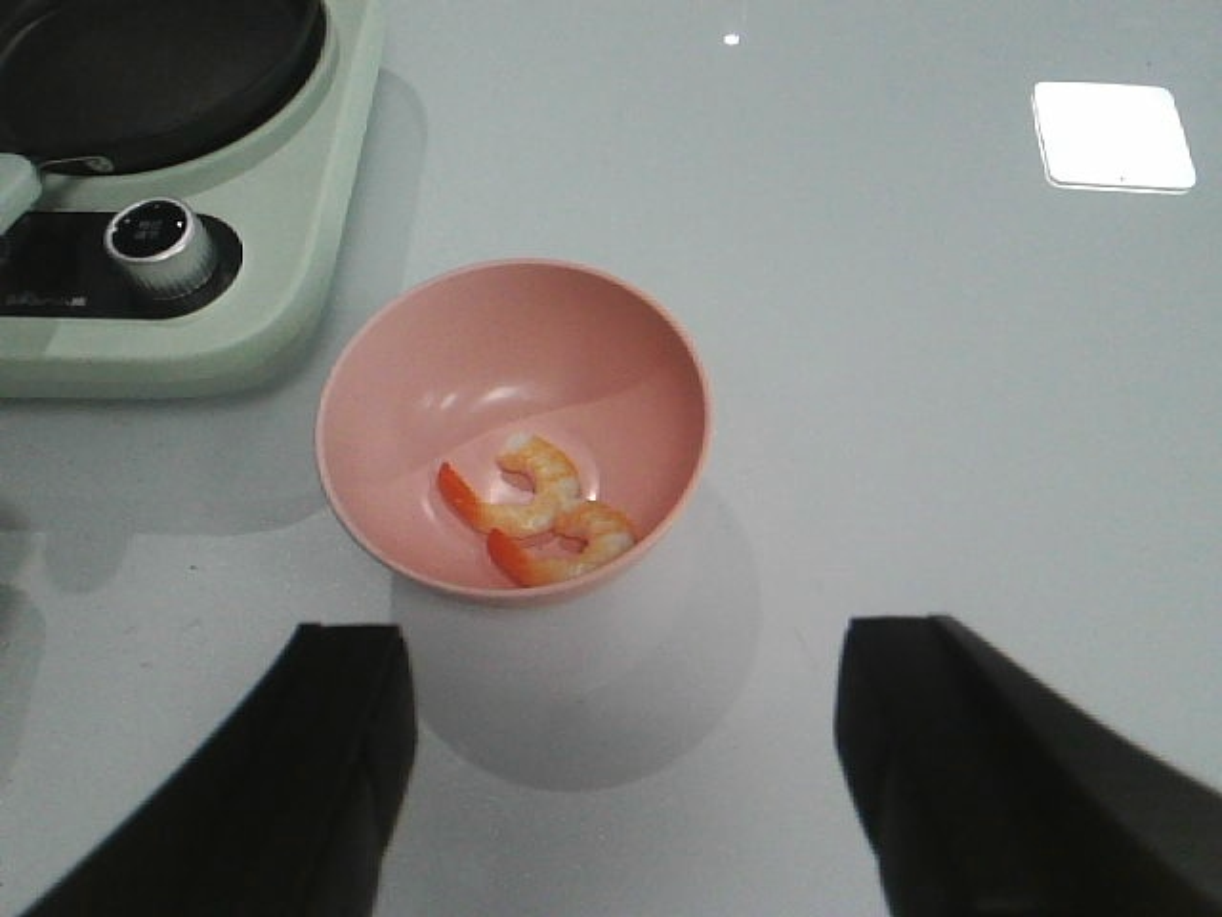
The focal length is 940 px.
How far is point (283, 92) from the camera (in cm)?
39.3
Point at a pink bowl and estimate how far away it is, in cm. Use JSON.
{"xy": [493, 352], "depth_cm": 36.9}
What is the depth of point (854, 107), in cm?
47.5
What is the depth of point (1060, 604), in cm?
34.5
